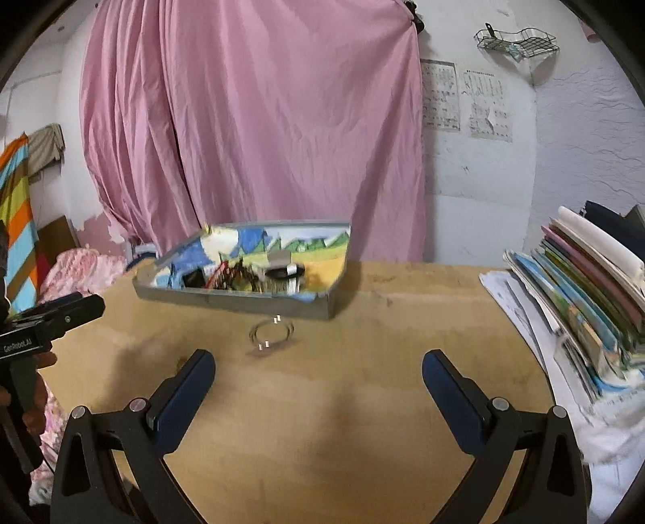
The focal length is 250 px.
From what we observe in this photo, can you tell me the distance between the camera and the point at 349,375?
0.701 feet

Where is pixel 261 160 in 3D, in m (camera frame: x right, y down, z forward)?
(-0.220, -0.465, 0.856)

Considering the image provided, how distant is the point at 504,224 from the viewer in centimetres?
78.4

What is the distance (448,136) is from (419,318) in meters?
0.787

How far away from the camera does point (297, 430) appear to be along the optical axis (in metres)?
0.170

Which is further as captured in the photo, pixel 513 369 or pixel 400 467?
pixel 513 369

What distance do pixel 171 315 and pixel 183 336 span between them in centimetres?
6.2

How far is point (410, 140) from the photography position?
67.5cm

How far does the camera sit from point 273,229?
1.661 feet

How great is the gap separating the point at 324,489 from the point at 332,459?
2.6 centimetres

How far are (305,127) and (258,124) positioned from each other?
0.626ft

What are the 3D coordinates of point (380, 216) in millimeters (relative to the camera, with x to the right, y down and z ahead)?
(223, -233, 859)

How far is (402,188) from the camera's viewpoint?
773 millimetres

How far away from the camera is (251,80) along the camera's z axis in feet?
2.227

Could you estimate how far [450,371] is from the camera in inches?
3.24

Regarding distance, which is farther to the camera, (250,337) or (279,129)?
(279,129)

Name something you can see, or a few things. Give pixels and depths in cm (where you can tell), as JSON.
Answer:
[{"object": "wooden worktop", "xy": [363, 403], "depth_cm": 18.6}, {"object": "thin wire bangle", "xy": [271, 333]}]

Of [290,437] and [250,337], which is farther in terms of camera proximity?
[250,337]
